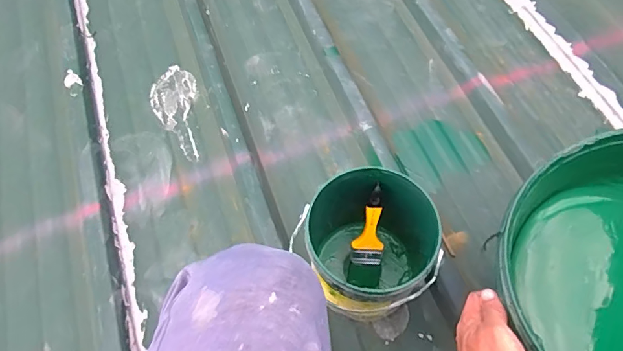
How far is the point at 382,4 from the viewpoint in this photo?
104.2 centimetres

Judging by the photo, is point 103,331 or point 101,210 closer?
point 103,331

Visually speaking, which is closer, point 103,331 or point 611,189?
point 611,189

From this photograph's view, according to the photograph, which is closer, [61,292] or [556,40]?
[61,292]

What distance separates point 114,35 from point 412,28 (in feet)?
2.27

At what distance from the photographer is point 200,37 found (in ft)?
3.31

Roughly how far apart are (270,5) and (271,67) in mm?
197

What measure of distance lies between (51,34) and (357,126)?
75.7 cm

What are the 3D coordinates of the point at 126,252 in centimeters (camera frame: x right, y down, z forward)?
(-32.3, 13.4, 77.3)

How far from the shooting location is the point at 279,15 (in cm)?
103.9

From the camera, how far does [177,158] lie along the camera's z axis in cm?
86.2

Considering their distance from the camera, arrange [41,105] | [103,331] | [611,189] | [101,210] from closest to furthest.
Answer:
[611,189]
[103,331]
[101,210]
[41,105]

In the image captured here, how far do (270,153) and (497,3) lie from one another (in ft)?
2.14

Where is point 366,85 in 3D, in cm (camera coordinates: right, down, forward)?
(11.5, -18.7, 92.0)

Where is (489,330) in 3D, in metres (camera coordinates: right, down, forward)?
(0.159, 0.139, 0.395)

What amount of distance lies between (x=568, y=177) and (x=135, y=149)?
747mm

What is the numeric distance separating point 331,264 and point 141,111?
505mm

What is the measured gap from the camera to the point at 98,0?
109.5 centimetres

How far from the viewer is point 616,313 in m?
0.55

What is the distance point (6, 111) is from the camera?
0.94m

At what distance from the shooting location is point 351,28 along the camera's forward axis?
100.7 cm

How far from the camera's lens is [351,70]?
0.94 m

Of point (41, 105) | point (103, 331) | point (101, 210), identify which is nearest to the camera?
point (103, 331)
